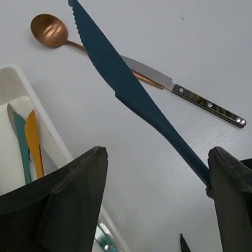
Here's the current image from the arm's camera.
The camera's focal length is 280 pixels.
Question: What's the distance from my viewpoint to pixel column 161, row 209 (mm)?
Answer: 344 millimeters

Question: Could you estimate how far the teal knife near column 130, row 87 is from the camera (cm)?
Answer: 12 centimeters

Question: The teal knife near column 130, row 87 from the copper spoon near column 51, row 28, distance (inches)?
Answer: 14 inches

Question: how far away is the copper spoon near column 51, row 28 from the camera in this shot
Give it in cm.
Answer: 42 centimeters

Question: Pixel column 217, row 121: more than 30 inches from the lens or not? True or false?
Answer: false

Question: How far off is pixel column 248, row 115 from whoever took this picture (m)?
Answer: 0.39 meters

